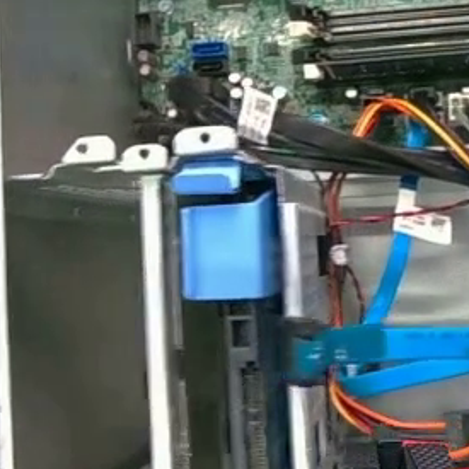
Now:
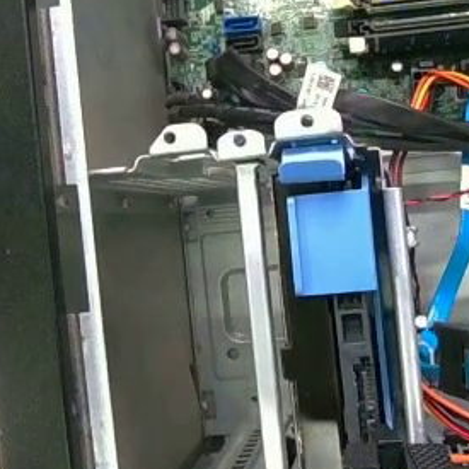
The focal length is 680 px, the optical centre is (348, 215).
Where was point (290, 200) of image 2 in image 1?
[185, 210]
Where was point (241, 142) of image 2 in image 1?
[145, 155]
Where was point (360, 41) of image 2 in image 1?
[313, 68]
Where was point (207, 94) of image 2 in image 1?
[172, 114]
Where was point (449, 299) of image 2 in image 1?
[378, 317]
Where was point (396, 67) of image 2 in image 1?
[350, 94]
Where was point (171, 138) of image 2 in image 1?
[83, 149]
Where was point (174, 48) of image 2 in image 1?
[144, 70]
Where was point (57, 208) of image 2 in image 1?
out of view
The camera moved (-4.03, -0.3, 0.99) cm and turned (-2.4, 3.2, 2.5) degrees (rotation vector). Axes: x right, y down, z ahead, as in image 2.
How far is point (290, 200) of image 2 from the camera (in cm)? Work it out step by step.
Same point in image 1: (185, 210)
Lens distortion: small
Without the rotation = (185, 210) rotated by (2.4, -3.2, -2.5) degrees = (143, 189)
Parallax in x = 143 − 290 = -147 px
Pixels from centre = 143 − 348 = -205 px
Depth = (focal length × move right − pixels from centre × move ahead) / parallax = (680 × (-4.03) − (-205) × 0.99) / (-147) = (-2740.4 − (-202.95)) / (-147) = -2537.45 / (-147) = 17.3 cm
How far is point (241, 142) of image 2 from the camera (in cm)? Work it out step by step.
Same point in image 1: (145, 155)
Lens distortion: small
Without the rotation = (145, 155) rotated by (2.4, -3.2, -2.5) degrees = (99, 135)
Parallax in x = 99 − 241 = -142 px
Pixels from centre = 99 − 348 = -249 px
Depth = (focal length × move right − pixels from centre × move ahead) / parallax = (680 × (-4.03) − (-249) × 0.99) / (-142) = (-2740.4 − (-246.51)) / (-142) = -2493.89 / (-142) = 17.6 cm
